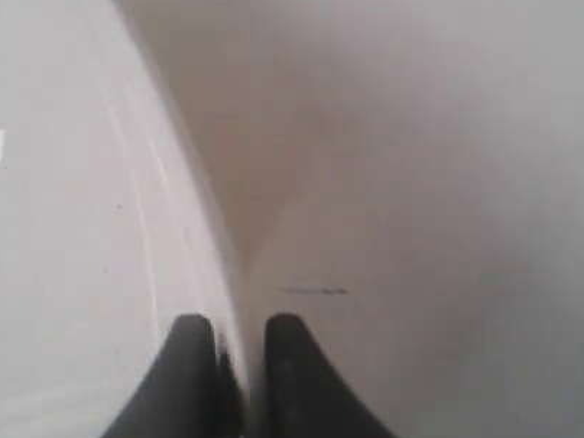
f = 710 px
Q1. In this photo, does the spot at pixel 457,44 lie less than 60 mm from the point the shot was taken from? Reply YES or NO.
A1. NO

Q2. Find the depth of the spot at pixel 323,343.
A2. 158 mm

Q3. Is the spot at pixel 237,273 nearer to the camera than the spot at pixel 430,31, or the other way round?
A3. the spot at pixel 430,31

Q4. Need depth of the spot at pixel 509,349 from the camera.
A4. 141 mm

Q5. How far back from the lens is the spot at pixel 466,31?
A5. 144 mm

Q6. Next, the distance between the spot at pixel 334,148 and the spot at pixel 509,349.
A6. 54 mm

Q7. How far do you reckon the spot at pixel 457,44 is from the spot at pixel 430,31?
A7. 6 mm

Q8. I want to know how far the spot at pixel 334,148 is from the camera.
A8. 157 mm

